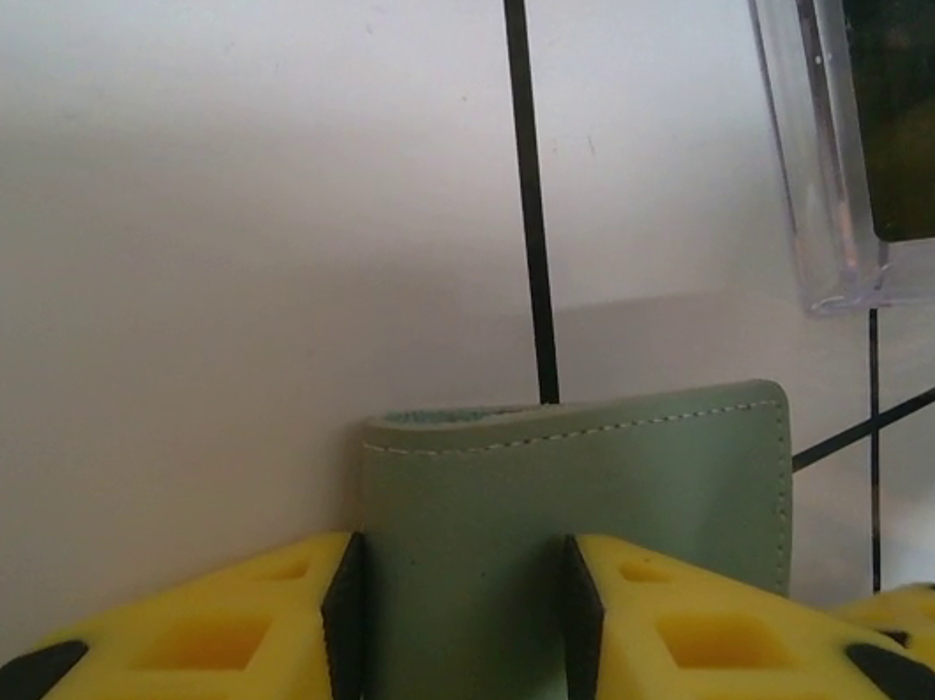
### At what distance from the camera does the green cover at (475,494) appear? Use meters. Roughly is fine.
Approx. 0.09m

